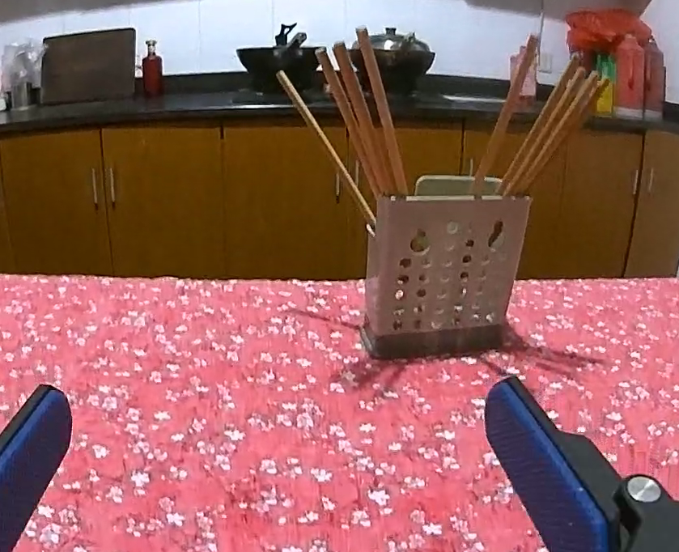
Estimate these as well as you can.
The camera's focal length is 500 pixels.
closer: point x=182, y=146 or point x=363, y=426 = point x=363, y=426
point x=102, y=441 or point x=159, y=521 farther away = point x=102, y=441
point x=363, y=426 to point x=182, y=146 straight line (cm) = 127.2
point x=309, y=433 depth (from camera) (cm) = 33.4
